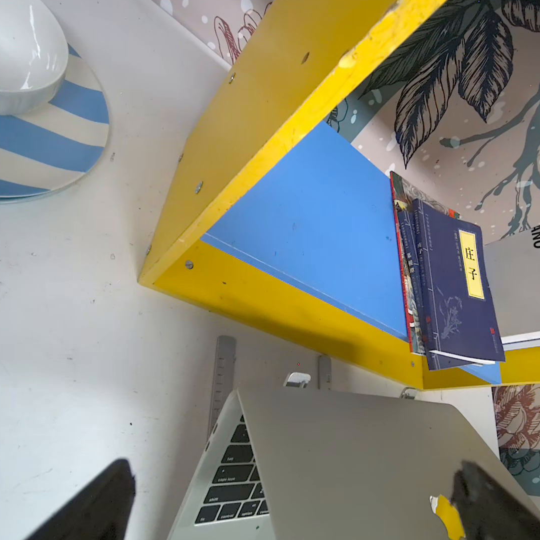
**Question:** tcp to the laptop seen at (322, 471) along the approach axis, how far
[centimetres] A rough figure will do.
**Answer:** 8 cm

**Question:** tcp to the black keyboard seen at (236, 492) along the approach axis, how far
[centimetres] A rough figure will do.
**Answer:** 11 cm

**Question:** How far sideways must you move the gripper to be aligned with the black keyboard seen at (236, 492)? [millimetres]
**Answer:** left by 51 mm

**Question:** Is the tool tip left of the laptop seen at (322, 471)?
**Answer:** yes

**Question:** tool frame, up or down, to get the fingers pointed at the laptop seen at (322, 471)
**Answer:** down

